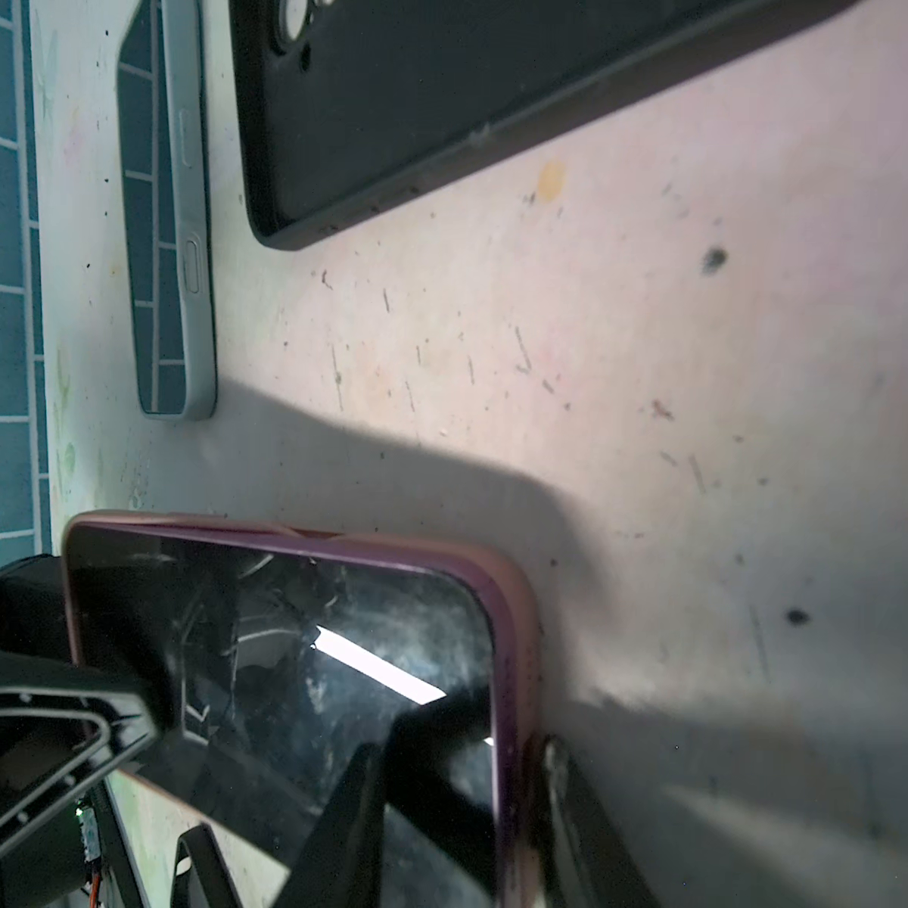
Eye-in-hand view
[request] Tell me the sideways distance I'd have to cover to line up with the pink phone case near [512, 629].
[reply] Right by 1 cm
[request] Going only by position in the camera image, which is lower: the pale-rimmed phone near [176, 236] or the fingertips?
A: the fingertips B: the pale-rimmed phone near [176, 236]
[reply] A: the fingertips
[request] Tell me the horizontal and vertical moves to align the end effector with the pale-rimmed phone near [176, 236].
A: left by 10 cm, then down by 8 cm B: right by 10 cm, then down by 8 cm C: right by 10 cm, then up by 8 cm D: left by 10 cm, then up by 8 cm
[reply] D: left by 10 cm, then up by 8 cm
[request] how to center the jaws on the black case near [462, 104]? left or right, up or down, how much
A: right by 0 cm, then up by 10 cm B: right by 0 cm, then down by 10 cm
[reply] A: right by 0 cm, then up by 10 cm
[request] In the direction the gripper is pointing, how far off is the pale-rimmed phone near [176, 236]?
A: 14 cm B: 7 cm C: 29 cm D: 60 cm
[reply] A: 14 cm
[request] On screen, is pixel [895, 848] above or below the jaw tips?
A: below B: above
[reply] A: below
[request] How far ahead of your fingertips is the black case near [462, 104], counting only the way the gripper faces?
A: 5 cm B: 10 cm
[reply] A: 5 cm
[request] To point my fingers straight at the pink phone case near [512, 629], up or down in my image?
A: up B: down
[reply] A: up
